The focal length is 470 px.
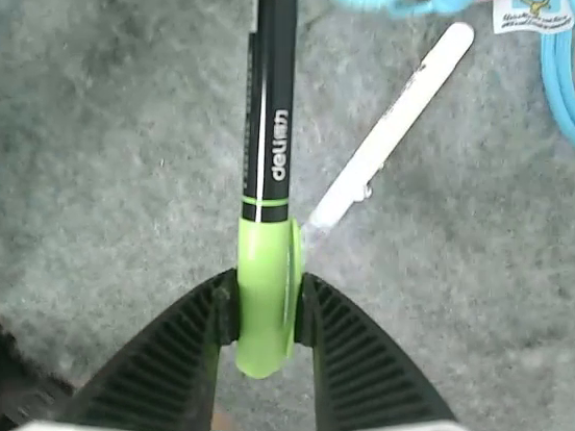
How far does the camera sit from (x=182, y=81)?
19.8 centimetres

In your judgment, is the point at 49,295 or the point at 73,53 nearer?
the point at 73,53

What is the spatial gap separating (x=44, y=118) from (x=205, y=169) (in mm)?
71

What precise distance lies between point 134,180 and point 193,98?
0.152 feet

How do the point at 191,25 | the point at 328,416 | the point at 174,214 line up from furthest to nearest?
the point at 174,214
the point at 191,25
the point at 328,416

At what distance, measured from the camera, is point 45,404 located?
25.0 centimetres

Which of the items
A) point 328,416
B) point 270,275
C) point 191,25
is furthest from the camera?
point 191,25

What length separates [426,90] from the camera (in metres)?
0.192

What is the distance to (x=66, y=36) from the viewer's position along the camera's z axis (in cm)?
19.2

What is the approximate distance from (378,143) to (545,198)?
0.284 feet

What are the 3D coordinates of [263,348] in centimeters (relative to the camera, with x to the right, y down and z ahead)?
(-0.7, 3.7, 13.1)

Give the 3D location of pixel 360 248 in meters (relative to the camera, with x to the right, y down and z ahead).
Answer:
(0.035, 0.016, 0.225)

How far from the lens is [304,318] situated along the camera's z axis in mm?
121

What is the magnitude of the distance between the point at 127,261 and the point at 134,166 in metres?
0.048

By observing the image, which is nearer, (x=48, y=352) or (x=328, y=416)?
(x=328, y=416)

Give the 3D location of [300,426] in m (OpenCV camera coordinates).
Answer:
(0.007, 0.117, 0.261)

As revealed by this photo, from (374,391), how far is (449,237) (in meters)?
0.150

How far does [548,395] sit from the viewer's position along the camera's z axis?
25.6 cm

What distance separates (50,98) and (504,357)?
9.92 inches

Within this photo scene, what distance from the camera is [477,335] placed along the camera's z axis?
0.793 feet

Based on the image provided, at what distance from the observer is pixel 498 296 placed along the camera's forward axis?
0.234 m

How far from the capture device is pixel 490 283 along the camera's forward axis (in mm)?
232

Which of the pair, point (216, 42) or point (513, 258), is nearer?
point (216, 42)
